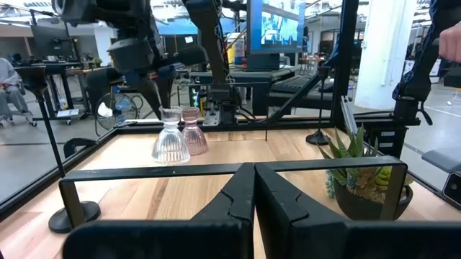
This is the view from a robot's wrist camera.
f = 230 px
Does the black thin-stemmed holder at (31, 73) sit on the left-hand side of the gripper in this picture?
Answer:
Yes.
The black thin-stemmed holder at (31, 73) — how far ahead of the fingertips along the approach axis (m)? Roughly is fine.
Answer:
0.20
